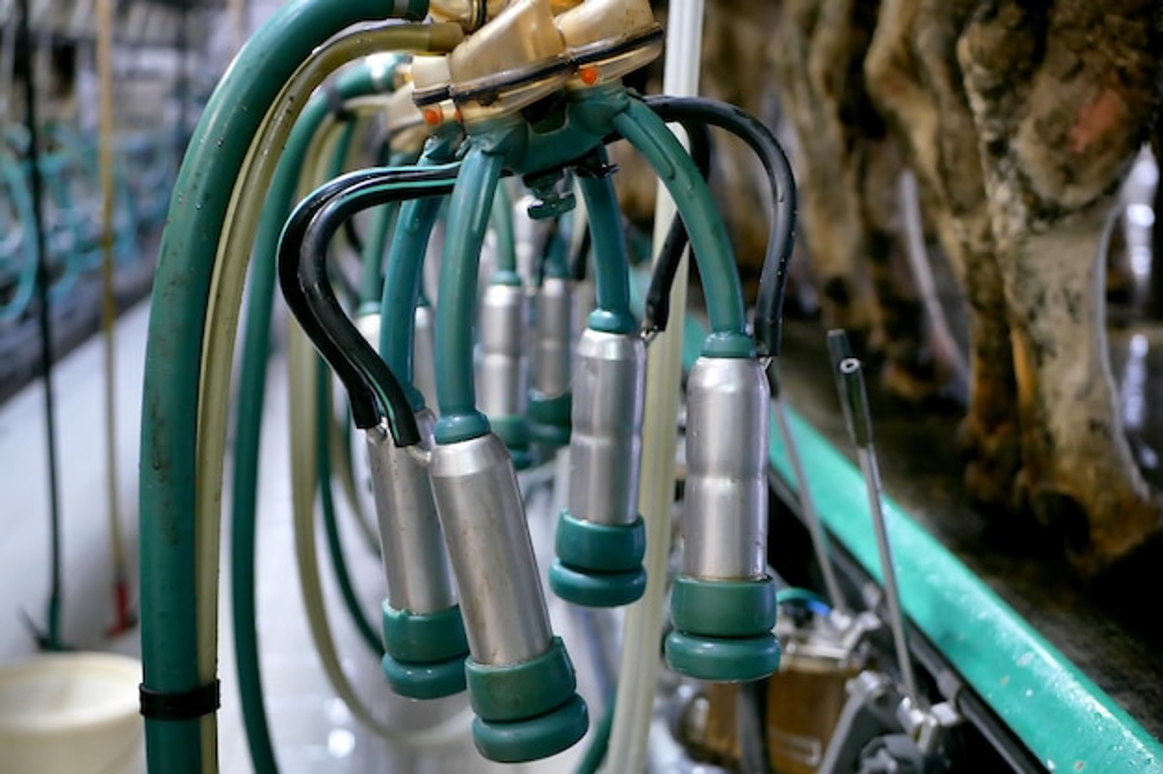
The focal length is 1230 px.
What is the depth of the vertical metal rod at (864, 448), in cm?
107.8
